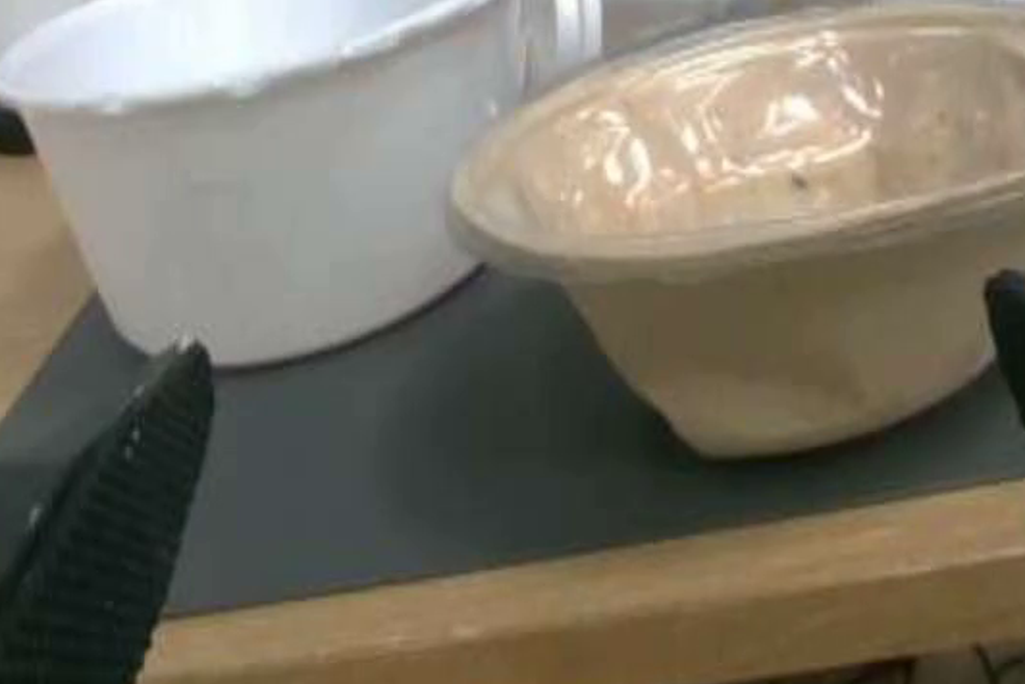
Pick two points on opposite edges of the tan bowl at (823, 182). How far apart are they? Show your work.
Real size ≈ 12.7 cm
Opposite edges: (777, 20), (892, 420)
Size in pixels = √((892 - 777)² + (420 - 20)²) = 416 px
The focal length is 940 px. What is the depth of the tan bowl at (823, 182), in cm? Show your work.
Depth = focal length × real size / size in pixels = 940 × 12.7 / 416 = 28.7 cm
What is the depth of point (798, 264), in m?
0.212
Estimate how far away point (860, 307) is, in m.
0.222
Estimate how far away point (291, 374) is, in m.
0.347
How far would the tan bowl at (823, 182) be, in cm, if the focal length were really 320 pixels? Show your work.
Depth = focal length × real size / size in pixels = 320 × 12.7 / 416 = 9.8 cm
